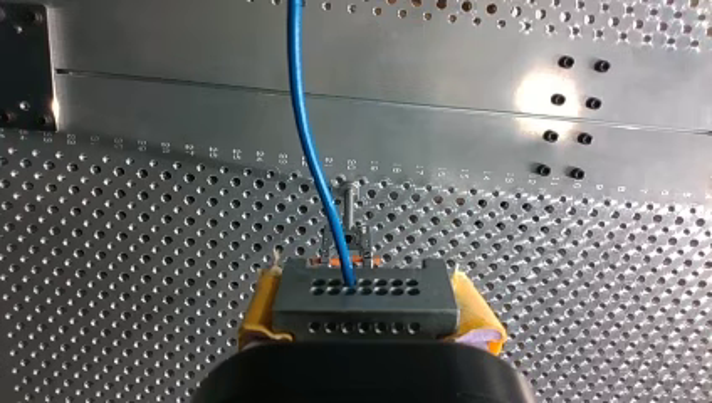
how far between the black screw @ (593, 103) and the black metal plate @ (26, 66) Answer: 46.4 cm.
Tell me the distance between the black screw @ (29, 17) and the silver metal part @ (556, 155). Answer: 44.4 cm.
